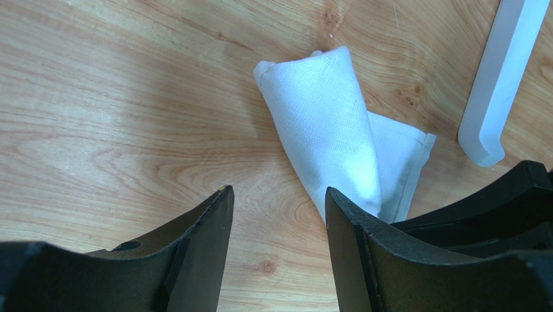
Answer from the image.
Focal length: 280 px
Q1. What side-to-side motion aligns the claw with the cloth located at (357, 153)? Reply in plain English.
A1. It's 47 millimeters to the right.

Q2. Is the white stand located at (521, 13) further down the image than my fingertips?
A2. No.

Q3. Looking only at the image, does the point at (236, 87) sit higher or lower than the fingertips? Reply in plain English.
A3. In the image, the point at (236, 87) appears higher than the fingertips.

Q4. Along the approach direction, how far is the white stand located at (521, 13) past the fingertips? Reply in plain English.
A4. 139 millimeters along the approach axis.

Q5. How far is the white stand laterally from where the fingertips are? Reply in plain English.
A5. Just about 182 millimeters to the right.

